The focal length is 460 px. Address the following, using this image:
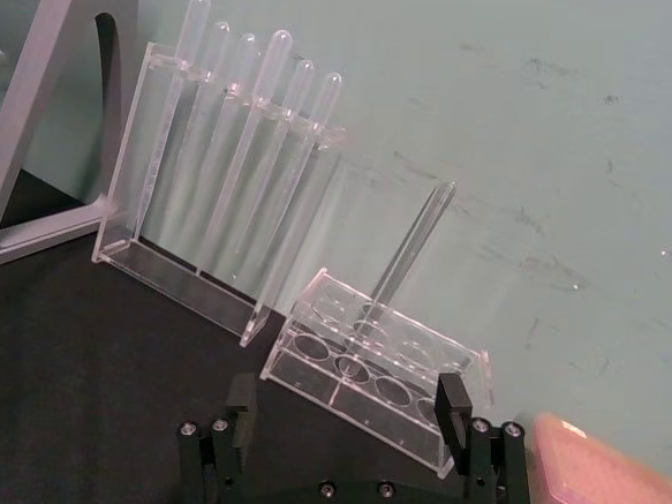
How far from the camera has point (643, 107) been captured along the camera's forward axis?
12.35 inches

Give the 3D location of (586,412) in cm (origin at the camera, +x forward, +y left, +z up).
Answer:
(38.8, -21.1, -13.5)

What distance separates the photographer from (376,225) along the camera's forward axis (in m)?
0.388

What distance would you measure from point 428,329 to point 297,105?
21.8cm

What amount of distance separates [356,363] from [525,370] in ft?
0.470

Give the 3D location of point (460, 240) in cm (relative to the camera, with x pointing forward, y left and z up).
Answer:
(37.3, -10.2, 0.9)

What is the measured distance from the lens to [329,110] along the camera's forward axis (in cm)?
31.9

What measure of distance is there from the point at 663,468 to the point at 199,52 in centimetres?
50.2

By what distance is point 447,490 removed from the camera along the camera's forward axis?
0.327 metres

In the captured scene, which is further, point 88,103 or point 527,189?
point 88,103

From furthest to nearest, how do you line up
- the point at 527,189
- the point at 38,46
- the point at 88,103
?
the point at 88,103 > the point at 527,189 > the point at 38,46

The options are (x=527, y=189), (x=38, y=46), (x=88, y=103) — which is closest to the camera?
(x=38, y=46)

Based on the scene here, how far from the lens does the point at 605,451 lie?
356 mm

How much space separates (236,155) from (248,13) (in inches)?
4.57

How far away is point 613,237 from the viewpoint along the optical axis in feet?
1.123

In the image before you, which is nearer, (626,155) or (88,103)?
(626,155)

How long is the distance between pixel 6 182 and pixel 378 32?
0.943ft

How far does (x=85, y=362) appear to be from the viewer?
0.287 meters

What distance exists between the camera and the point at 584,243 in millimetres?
349

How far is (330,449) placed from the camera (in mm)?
313

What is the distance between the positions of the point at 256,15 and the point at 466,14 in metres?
0.165

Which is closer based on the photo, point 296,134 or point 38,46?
point 38,46

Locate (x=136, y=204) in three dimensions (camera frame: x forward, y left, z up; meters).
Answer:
(0.396, 0.177, 0.042)
